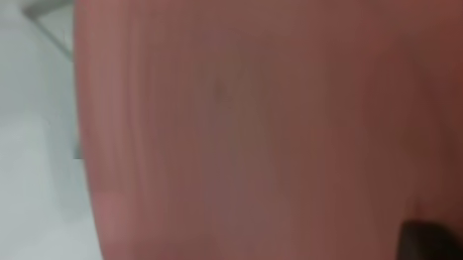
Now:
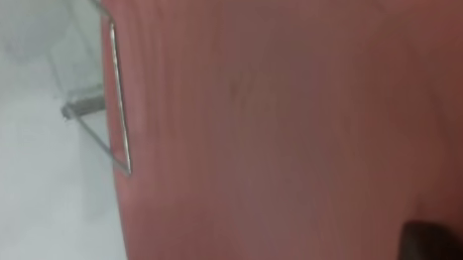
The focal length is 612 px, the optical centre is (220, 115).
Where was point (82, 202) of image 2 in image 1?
[59, 217]
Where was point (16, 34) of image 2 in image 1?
out of view
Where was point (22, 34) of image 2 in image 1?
out of view
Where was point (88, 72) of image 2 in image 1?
[58, 94]
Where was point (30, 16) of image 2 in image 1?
[1, 46]
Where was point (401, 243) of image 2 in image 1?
on the gripper
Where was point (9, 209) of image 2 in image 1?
out of view
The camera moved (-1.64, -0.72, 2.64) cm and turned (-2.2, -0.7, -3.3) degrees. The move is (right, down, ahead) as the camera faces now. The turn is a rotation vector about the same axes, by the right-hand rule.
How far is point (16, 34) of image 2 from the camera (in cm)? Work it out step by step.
Same point in image 1: out of view, so can't triangulate
Depth by eye ≈ 29.1 cm
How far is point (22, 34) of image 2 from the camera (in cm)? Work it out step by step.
Same point in image 1: out of view, so can't triangulate
Depth by eye ≈ 29.3 cm
